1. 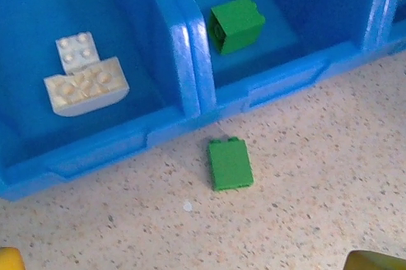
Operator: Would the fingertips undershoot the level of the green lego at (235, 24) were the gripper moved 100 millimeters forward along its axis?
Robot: Yes
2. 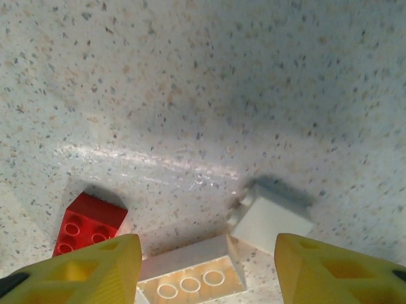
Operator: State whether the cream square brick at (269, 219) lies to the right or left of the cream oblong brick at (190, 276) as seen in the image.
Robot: Right
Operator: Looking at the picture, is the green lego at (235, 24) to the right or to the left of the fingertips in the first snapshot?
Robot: Right
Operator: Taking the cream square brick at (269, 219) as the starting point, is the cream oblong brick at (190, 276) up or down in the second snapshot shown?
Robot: Down
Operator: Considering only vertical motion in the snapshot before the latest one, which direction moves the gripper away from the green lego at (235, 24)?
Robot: Down
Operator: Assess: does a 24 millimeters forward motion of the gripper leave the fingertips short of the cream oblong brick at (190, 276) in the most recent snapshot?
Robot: Yes
